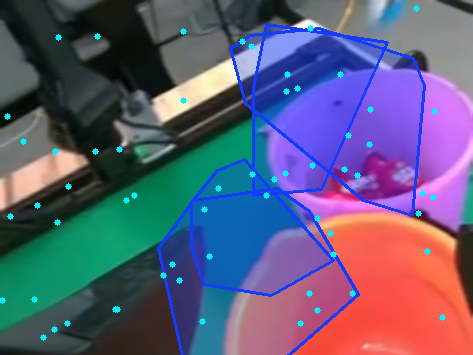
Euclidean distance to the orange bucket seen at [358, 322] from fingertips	0.29 meters
